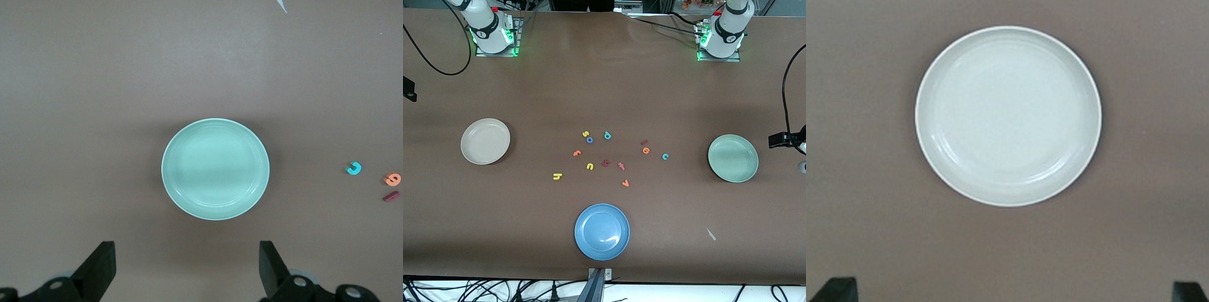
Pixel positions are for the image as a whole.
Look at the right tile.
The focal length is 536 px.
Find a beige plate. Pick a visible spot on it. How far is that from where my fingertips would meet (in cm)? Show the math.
Where the fingertips would meet: at (1019, 293), depth ≈ 16.4 cm
Beige plate: at (1008, 115), depth ≈ 59.1 cm
Forward = object depth - fingertip depth = 59.1 - 16.4 = 42.7 cm
Right of the fingertips ≈ -4.1 cm
Down from the fingertips ≈ -4.2 cm
Distance = √(forward² + right² + down²) = √(42.7² + (-4.1)² + (-4.2)²) = 43.1 cm
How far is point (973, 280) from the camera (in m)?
0.634
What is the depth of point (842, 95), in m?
0.591
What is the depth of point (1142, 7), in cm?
57.4
